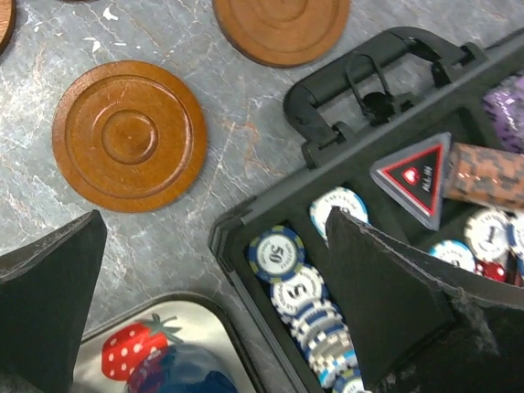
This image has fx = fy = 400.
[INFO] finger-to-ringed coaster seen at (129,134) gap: 6.3 inches
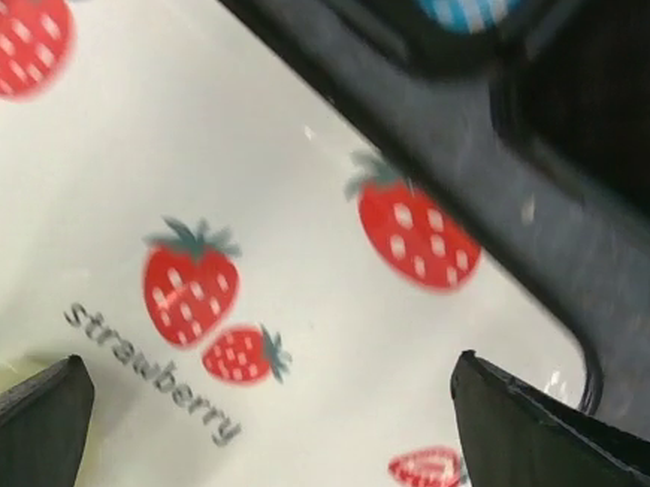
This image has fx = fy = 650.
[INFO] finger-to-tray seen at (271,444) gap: 8.1 inches
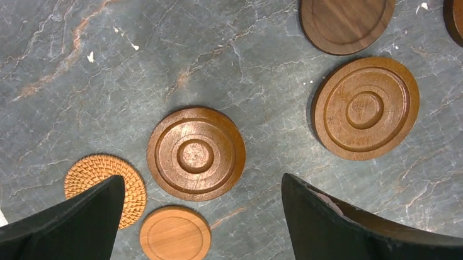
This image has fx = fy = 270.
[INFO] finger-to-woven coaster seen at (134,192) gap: 7.6 inches
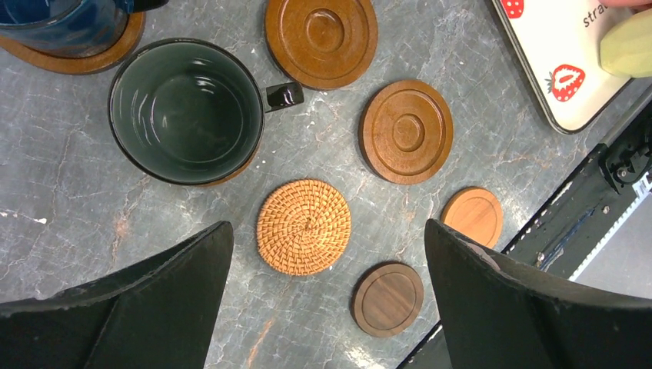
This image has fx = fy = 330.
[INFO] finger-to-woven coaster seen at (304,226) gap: 7.3 inches
